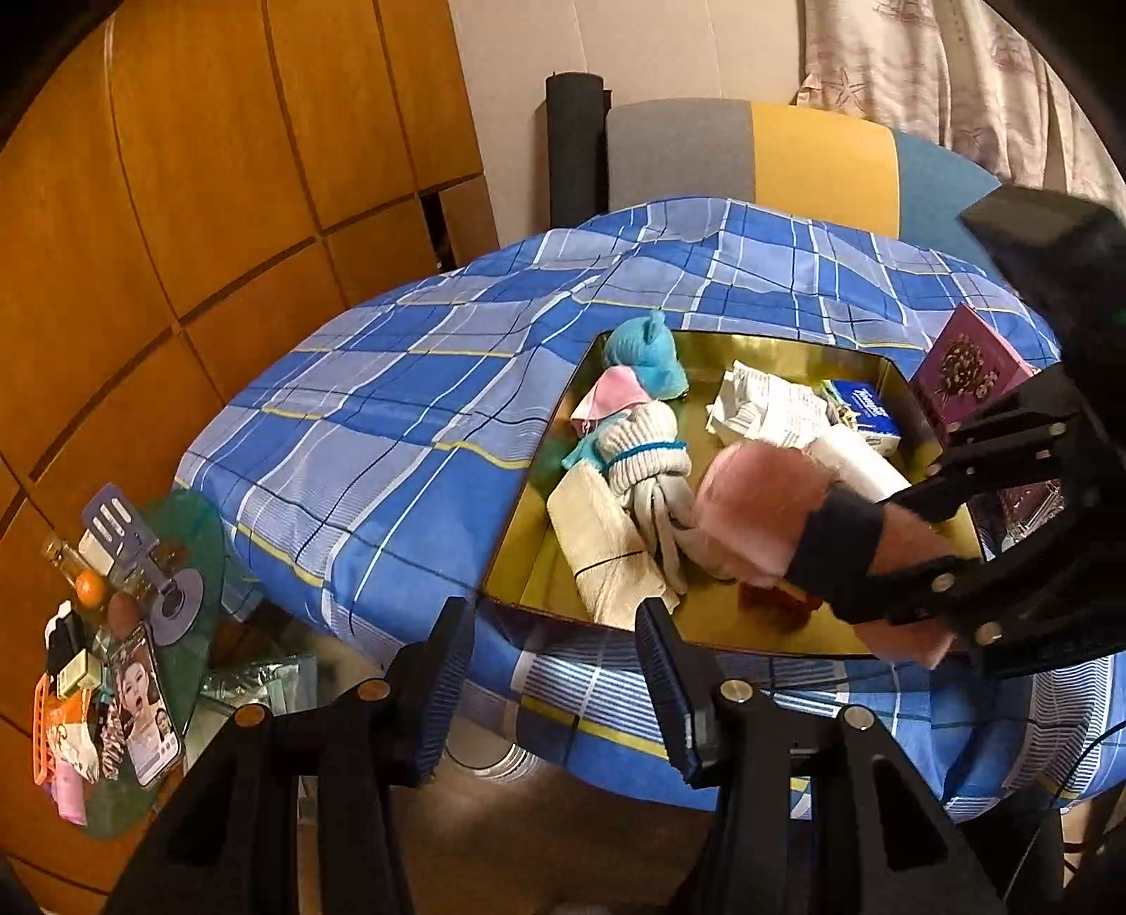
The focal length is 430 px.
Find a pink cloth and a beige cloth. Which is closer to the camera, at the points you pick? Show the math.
Pink cloth: at (616, 392), depth ≈ 30.6 cm
Beige cloth: at (607, 557), depth ≈ 23.4 cm
Compare the depths: 23.4 < 30.6
Closer to the camera: beige cloth
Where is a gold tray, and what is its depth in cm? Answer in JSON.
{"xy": [529, 576], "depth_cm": 25.6}
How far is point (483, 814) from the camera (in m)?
0.577
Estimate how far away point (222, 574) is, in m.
0.320
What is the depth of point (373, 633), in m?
0.272
